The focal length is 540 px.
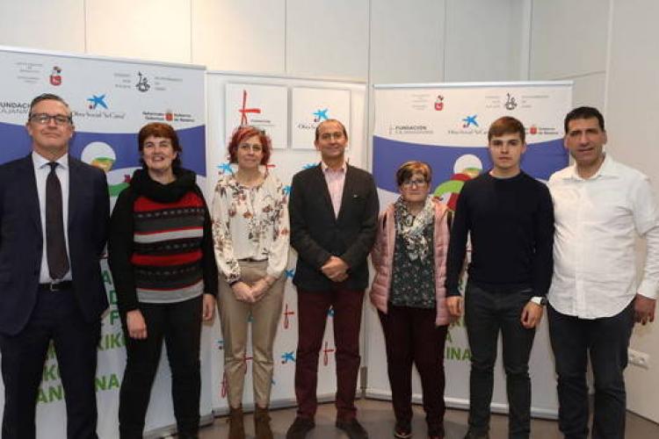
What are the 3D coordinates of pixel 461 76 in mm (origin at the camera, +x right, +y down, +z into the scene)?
(1047, -1130, 4266)

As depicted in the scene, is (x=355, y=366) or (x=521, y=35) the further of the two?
(x=521, y=35)

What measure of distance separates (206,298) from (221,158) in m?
0.92

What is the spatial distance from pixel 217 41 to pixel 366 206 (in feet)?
5.57

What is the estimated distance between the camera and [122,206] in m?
2.43

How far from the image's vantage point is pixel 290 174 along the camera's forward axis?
130 inches

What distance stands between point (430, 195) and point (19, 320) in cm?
225

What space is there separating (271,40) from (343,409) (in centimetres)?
249

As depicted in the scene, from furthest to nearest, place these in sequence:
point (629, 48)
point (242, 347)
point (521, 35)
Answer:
1. point (521, 35)
2. point (629, 48)
3. point (242, 347)

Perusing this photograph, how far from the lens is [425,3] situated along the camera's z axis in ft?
13.4

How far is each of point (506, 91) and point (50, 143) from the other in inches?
97.8

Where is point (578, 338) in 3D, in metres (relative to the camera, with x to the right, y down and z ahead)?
(1.16, 0.56, 2.52)

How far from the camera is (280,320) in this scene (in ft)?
11.1

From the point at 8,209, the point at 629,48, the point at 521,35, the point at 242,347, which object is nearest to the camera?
the point at 8,209

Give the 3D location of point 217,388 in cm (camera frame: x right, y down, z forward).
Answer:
(-68, 103, 328)

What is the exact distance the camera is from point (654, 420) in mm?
3293

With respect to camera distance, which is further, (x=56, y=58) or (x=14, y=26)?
(x=14, y=26)

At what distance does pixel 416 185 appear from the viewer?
2770mm

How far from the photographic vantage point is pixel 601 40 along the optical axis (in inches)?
141

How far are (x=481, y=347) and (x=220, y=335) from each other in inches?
59.9

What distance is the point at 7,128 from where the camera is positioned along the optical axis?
2.51 metres

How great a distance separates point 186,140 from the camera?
2930mm
